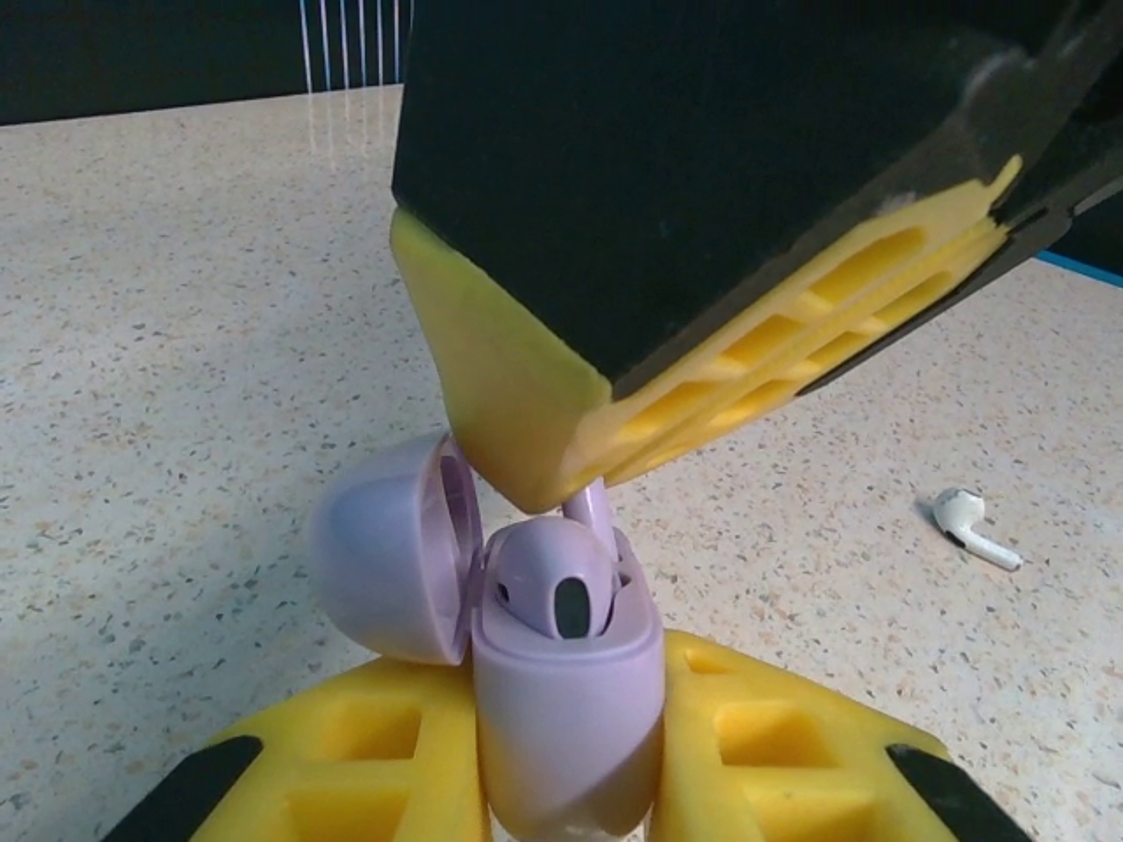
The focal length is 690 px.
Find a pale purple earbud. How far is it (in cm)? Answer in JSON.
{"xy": [565, 593], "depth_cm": 6.8}
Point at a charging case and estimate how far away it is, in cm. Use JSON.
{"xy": [565, 702], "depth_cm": 6.5}
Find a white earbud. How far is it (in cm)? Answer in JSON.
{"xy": [958, 514], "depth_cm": 23.5}
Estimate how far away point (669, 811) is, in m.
0.065
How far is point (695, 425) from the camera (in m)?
0.085
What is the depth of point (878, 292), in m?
0.067
